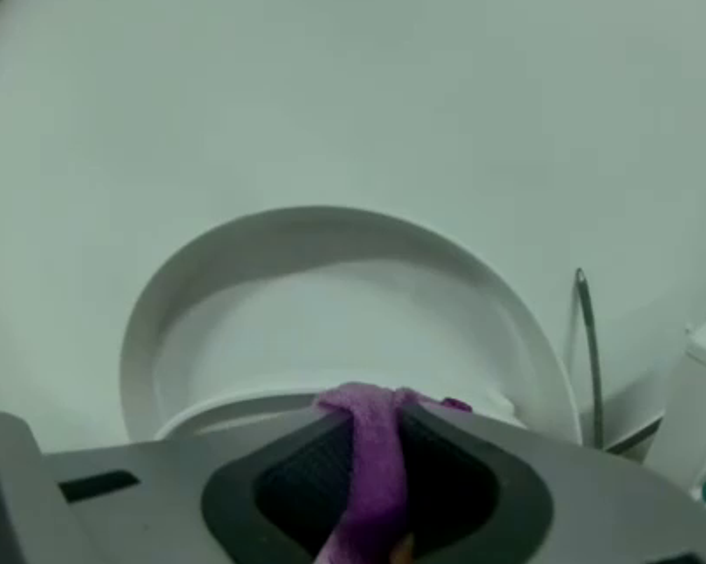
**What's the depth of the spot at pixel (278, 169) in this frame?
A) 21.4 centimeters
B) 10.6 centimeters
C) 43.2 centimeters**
C

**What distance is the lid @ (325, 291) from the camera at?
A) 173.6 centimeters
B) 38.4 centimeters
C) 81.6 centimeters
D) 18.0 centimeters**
D

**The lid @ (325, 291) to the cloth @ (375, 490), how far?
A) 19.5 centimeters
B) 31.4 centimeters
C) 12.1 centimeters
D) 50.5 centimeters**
C

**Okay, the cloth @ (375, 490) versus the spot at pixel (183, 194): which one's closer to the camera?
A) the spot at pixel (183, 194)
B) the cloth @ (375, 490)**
B

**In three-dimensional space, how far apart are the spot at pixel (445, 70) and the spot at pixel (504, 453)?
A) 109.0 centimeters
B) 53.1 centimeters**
B

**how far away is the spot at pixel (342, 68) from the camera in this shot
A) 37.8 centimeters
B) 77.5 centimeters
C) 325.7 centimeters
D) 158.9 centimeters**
A

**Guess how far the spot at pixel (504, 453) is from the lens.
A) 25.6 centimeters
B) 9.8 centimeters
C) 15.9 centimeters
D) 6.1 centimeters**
D

